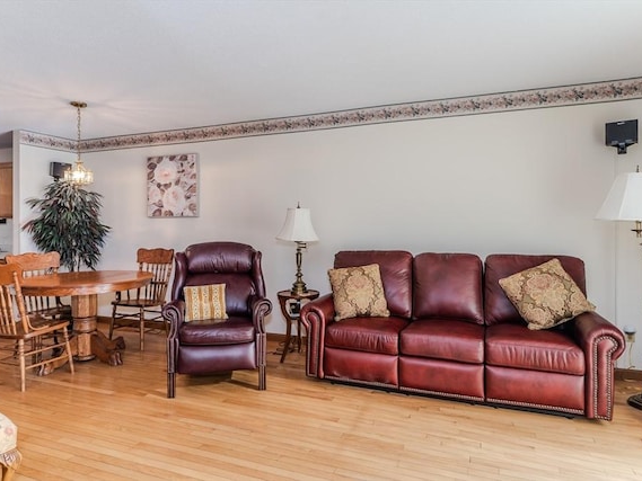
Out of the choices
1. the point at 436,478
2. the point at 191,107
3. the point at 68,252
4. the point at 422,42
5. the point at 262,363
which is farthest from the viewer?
the point at 68,252

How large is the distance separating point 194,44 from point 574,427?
3.49m

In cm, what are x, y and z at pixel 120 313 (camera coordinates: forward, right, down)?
(527, -257, 94)

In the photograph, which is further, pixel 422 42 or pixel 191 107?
pixel 191 107

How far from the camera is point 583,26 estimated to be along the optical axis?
2460 mm

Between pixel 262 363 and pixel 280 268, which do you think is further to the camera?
pixel 280 268

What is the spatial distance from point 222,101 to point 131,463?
10.1ft

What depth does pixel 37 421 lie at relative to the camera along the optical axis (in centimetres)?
267

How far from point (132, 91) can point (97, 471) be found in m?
2.99

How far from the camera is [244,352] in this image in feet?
10.3

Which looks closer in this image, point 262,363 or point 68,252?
point 262,363

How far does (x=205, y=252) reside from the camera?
3.76 meters

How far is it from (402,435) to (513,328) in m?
1.18

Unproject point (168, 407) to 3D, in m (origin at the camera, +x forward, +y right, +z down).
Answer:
(2.88, -1.07, 1.17)

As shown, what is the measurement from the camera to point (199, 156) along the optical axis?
16.3ft

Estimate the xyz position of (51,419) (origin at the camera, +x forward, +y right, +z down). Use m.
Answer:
(2.70, -1.76, 1.17)

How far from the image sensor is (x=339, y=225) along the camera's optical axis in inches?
169

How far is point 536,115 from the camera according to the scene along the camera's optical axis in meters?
3.57

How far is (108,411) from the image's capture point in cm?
281

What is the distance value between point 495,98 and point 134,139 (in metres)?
4.28

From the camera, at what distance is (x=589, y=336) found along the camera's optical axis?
255cm

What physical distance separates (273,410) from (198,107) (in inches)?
117

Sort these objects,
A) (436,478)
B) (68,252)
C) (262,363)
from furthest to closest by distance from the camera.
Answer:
(68,252)
(262,363)
(436,478)
